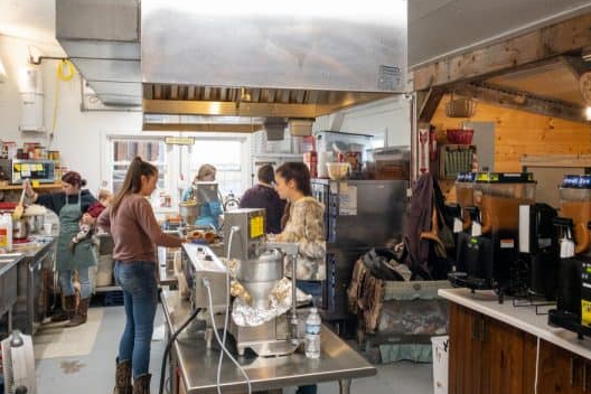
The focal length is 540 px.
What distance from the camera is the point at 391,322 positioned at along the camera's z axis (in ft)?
14.7

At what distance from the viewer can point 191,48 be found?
1713 millimetres

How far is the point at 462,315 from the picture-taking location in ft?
11.0

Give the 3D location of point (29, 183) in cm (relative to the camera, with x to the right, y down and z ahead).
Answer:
(-287, -15, 583)

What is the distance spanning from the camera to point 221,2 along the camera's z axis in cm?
173

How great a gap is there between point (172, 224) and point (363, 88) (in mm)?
3766

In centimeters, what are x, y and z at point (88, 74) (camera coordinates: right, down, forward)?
(-118, -70, 308)

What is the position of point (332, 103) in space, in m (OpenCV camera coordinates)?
(0.16, -0.40, 2.29)

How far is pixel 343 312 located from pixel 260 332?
120 inches

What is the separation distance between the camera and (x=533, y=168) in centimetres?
345

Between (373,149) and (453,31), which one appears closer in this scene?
(453,31)

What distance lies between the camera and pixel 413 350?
4515mm

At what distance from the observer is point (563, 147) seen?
763 centimetres

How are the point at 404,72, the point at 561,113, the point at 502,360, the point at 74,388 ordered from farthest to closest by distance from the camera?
the point at 561,113, the point at 74,388, the point at 502,360, the point at 404,72

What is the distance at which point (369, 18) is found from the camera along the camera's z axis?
6.13 feet

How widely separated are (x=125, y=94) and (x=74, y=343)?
256cm

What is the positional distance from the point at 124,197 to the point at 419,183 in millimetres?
2568

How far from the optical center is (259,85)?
179cm

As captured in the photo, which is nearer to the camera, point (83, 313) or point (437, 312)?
point (437, 312)

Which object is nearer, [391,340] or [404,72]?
[404,72]

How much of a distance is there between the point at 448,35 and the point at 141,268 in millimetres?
3134

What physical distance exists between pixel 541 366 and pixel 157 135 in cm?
641

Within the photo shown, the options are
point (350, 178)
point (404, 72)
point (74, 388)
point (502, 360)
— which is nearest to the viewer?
point (404, 72)
